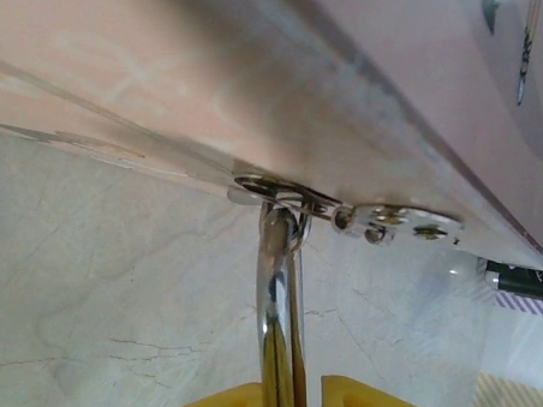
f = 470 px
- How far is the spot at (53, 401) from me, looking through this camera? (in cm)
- 10.8cm
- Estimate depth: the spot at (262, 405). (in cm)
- 7.0cm
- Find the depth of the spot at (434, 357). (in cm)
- 36.4cm
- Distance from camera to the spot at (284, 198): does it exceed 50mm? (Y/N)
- Y
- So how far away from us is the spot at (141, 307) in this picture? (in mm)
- 126mm
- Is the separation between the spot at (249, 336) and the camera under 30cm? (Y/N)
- Y
